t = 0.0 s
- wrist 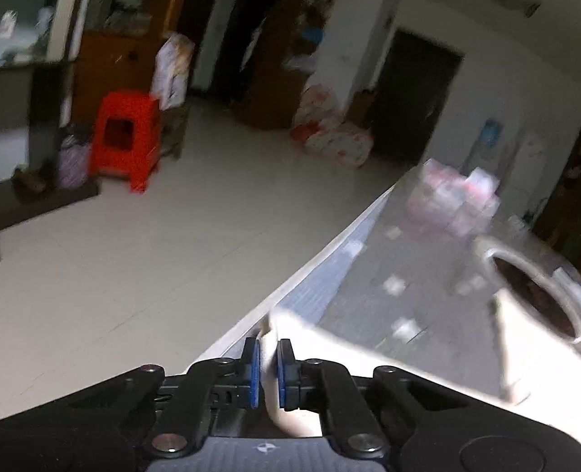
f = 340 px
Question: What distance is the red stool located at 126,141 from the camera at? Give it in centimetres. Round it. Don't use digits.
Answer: One hundred sixty-one centimetres.

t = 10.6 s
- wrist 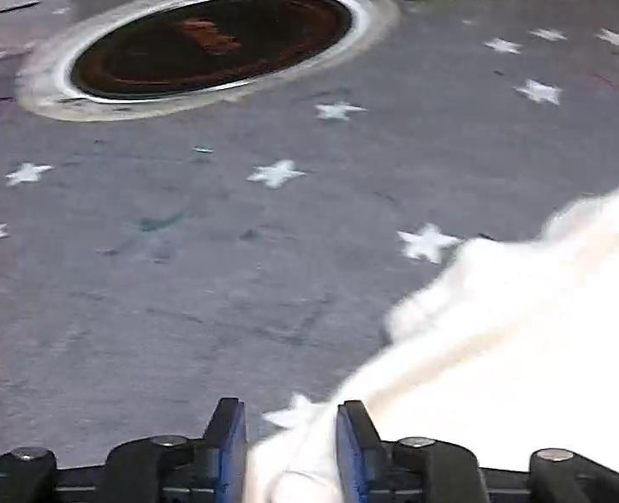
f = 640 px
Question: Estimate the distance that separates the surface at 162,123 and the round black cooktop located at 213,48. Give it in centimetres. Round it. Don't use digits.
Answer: Thirteen centimetres.

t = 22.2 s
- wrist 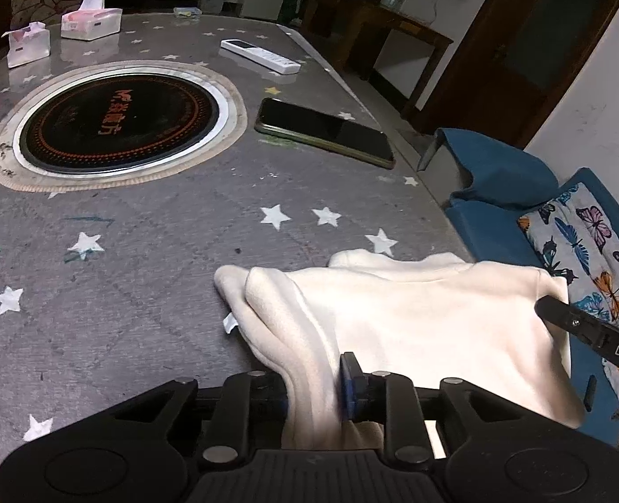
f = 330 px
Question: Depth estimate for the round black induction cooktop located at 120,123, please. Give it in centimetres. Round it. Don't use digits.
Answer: Twenty-nine centimetres.

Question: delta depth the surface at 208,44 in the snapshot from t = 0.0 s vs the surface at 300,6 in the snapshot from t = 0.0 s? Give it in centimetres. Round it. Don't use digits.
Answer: One hundred seventeen centimetres.

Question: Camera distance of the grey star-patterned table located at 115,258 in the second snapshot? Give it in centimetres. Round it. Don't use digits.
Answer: Twenty-seven centimetres.

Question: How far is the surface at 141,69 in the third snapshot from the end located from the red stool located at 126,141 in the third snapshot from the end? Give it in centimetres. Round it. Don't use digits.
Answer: Fifty-two centimetres.

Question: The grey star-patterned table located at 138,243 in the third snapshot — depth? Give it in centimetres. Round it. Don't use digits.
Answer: Twenty centimetres.

